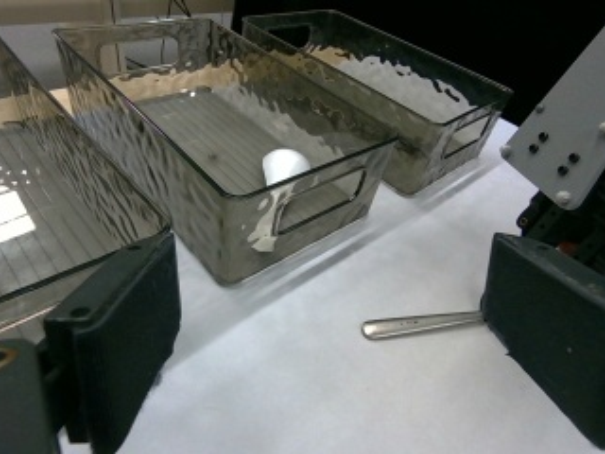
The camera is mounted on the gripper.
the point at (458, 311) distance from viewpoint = 29 cm.
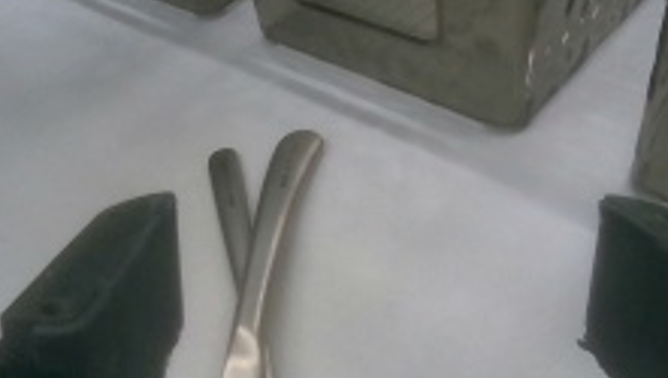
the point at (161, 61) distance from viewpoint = 34 cm.
